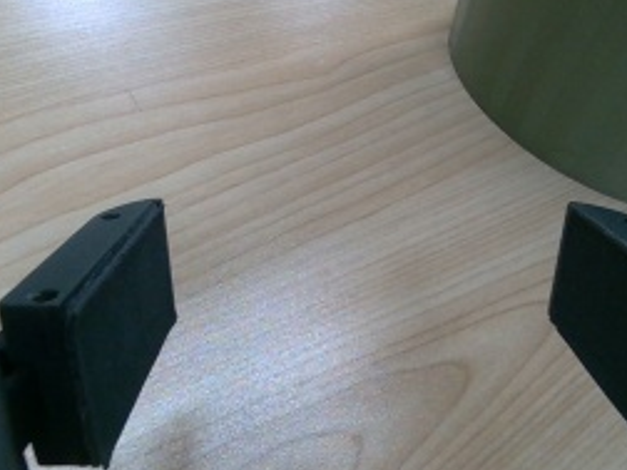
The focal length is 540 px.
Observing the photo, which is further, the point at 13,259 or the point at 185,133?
the point at 185,133

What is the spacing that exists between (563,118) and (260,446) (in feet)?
0.489

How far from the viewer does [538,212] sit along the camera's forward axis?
0.187 metres

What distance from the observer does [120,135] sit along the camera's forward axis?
0.600 feet

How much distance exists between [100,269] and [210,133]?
11.6cm

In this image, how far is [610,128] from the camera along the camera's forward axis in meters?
0.178

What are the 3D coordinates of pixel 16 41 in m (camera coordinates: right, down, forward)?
(-0.110, -0.072, 0.206)

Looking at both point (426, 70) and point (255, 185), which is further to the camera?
point (426, 70)

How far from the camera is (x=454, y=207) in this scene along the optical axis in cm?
18.3

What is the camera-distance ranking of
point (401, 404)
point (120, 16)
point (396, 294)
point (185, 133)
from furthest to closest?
point (120, 16) → point (185, 133) → point (396, 294) → point (401, 404)

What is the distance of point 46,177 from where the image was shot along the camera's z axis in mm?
168

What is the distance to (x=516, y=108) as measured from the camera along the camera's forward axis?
0.665ft

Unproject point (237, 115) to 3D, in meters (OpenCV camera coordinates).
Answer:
(-0.027, -0.043, 0.196)

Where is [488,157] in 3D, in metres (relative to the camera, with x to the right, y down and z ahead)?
(0.066, -0.029, 0.201)

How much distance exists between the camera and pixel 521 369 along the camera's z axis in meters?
0.148

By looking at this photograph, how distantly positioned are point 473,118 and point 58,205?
0.154m

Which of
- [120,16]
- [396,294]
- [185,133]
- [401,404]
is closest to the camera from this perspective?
[401,404]

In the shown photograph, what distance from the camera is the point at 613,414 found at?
14.4cm

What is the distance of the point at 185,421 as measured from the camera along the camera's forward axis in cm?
12.9

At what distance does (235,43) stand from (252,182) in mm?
77

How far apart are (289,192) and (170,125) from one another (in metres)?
0.049

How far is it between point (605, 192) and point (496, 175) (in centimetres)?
4.2
